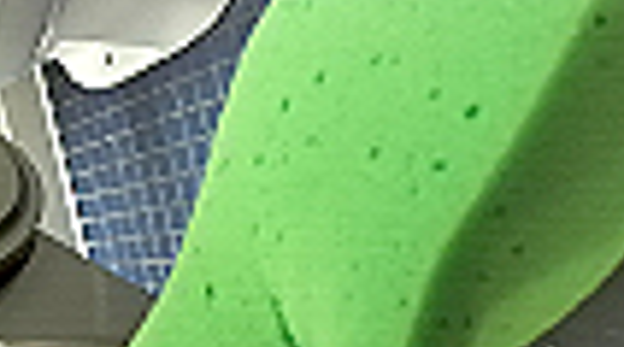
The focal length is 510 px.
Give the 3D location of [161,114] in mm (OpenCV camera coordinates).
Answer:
(-277, -109, 930)

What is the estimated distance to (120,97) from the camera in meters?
0.993

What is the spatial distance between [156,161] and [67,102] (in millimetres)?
314

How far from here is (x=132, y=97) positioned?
0.971 metres

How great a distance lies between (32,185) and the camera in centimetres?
27.1

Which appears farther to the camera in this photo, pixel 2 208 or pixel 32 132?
pixel 32 132

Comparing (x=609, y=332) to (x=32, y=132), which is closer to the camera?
(x=609, y=332)

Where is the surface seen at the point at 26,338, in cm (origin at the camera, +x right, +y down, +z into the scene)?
(-13.8, 8.0, 23.7)

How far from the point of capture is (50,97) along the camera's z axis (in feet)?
3.745

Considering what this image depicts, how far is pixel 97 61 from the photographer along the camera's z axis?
98.0 centimetres

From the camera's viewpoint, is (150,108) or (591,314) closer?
(591,314)

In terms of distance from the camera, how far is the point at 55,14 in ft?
2.009

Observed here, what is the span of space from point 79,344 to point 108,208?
0.888 metres

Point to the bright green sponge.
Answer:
(456, 144)

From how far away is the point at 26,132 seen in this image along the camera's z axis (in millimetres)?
1101

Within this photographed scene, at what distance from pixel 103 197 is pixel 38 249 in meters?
0.871

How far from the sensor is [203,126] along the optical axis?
2.873ft

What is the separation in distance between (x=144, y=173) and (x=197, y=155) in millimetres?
162
